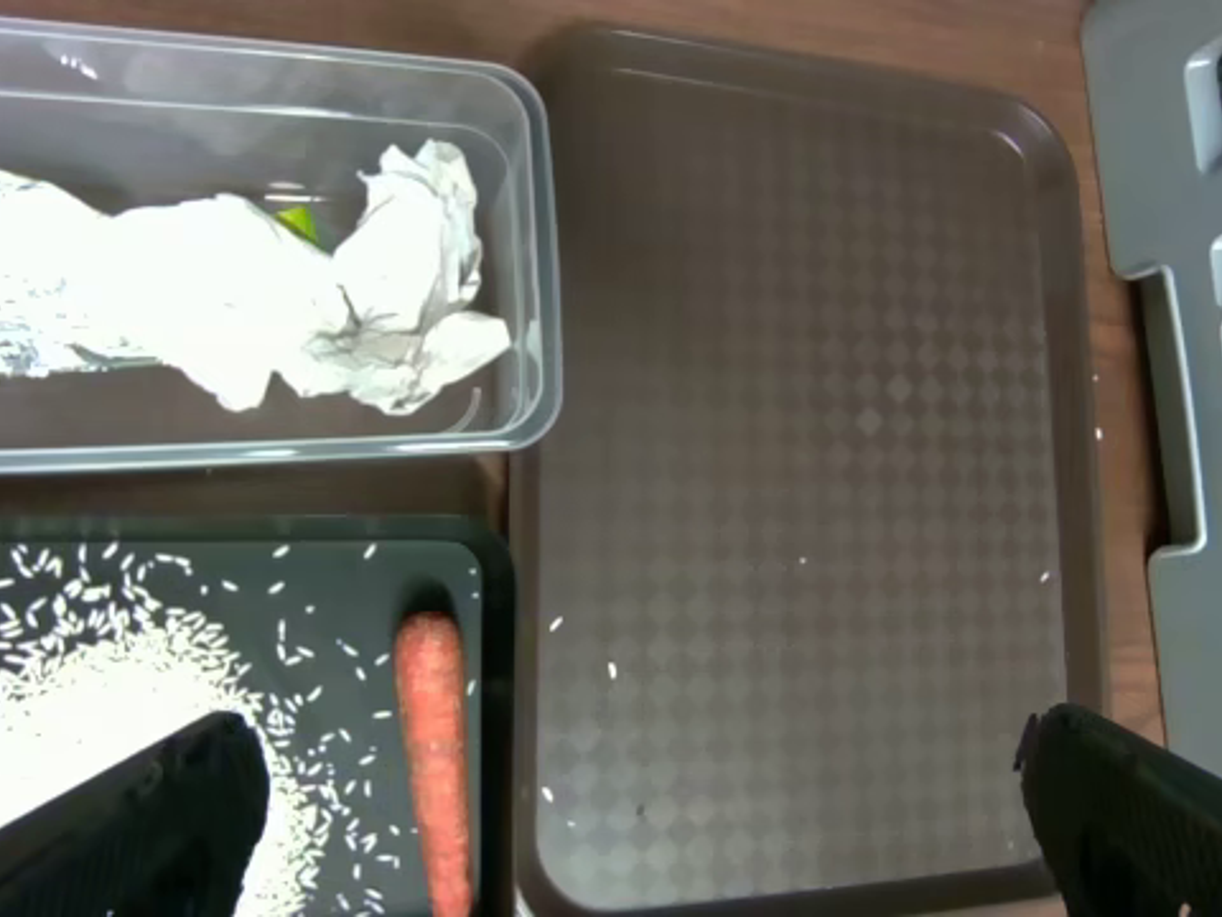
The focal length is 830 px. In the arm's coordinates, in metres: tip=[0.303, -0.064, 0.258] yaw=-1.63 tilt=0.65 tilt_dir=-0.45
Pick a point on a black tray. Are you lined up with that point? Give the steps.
Black tray: at (329, 541)
Going straight down, the gripper lands at: (460, 625)
Error right in the image ≈ -0.053 m
Error up in the image ≈ 0.034 m
Image right, in the arm's axes = (cos(yaw), sin(yaw)) = (cos(-1.63), sin(-1.63)) = (-0.059, -0.998)
Image up, in the arm's axes = (-sin(yaw), cos(yaw)) = (0.998, -0.059)
Move = error right × image right + error up × image up = -0.053 × (-0.059, -0.998) + 0.034 × (0.998, -0.059) = (0.037, 0.051) m
Target = tip + move = (0.303, -0.064) + (0.037, 0.051) = (0.340, -0.013) m
Length of the move = √(0.037² + 0.051²) = 0.063 m
Lined up (within 0.02 m)? 0.063 ≥ 0.02, so no
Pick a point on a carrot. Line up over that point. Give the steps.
Carrot: at (431, 750)
Going straight down, the gripper lands at: (460, 625)
Error right in the image ≈ -0.010 m
Error up in the image ≈ -0.047 m
Image right, in the arm's axes = (cos(yaw), sin(yaw)) = (cos(-1.63), sin(-1.63)) = (-0.059, -0.998)
Image up, in the arm's axes = (-sin(yaw), cos(yaw)) = (0.998, -0.059)
Move = error right × image right + error up × image up = -0.010 × (-0.059, -0.998) + (-0.047) × (0.998, -0.059) = (-0.046, 0.013) m
Target = tip + move = (0.303, -0.064) + (-0.046, 0.013) = (0.257, -0.051) m
Length of the move = √((-0.046)² + 0.013²) = 0.048 m
Lined up before moving (within 0.02 m)? 0.048 ≥ 0.02, so no
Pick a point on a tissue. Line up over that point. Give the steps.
Tissue: at (380, 294)
Going straight down, the gripper lands at: (460, 625)
Error right in the image ≈ -0.038 m
Error up in the image ≈ 0.128 m
Image right, in the arm's axes = (cos(yaw), sin(yaw)) = (cos(-1.63), sin(-1.63)) = (-0.059, -0.998)
Image up, in the arm's axes = (-sin(yaw), cos(yaw)) = (0.998, -0.059)
Move = error right × image right + error up × image up = -0.038 × (-0.059, -0.998) + 0.128 × (0.998, -0.059) = (0.130, 0.030) m
Target = tip + move = (0.303, -0.064) + (0.130, 0.030) = (0.433, -0.034) m
Length of the move = √(0.130² + 0.030²) = 0.133 m
Lined up before moving (within 0.02 m)? 0.133 ≥ 0.02, so no
